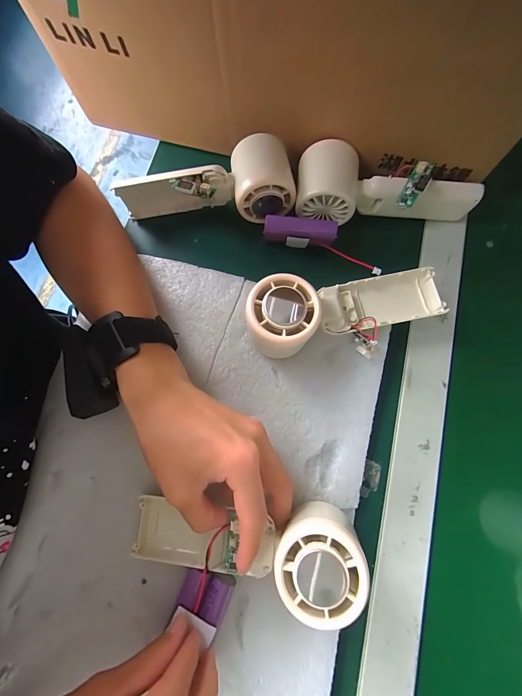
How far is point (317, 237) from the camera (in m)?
0.268
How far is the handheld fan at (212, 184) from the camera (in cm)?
27.6
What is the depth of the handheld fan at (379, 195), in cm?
27.5
